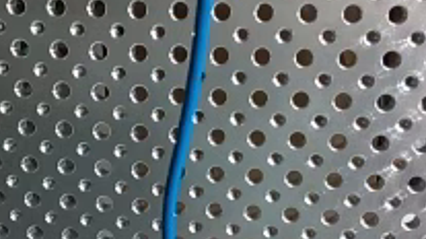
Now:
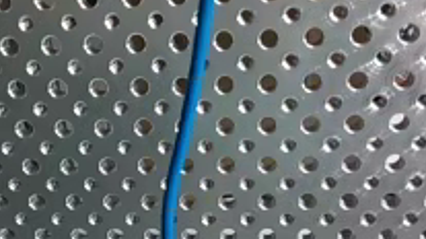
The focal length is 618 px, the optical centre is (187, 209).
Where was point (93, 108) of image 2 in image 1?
[134, 188]
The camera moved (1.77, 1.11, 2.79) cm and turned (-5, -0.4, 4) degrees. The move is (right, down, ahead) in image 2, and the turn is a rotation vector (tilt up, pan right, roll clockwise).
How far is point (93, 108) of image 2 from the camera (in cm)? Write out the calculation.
In image 1: (134, 188)
Lens distortion: small
Corrected for the turn = (134, 188) rotated by (5, 0.4, -4) degrees = (135, 137)
Parallax in x = 135 - 93 = 42 px
Pixels from centre = 135 - 187 = -52 px
Depth = (focal length * move right - pixels from centre * move ahead) / parallax = (618 * 1.77 - (-52) * 2.79) / 42 = (1093.86 - (-145.08)) / 42 = 1238.94 / 42 = 29.5 cm
